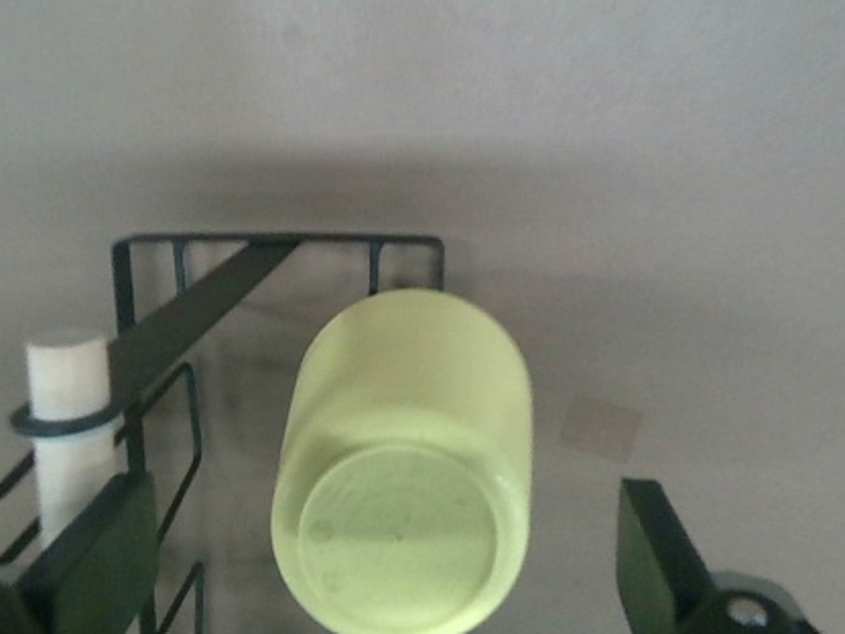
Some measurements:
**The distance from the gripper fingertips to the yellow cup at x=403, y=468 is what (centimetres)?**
0.7 centimetres away.

